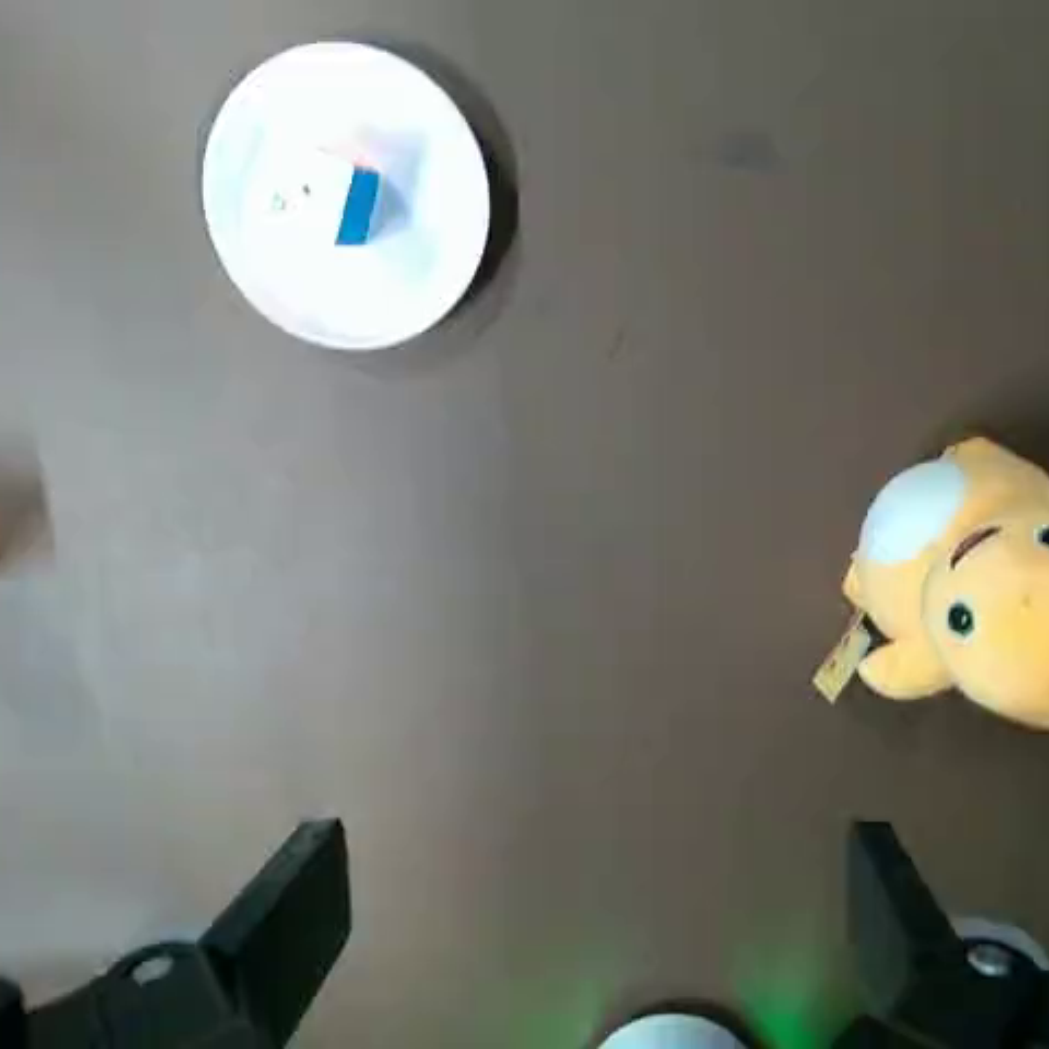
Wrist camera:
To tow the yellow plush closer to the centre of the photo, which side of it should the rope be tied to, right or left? Left
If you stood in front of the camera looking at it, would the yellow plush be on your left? Yes
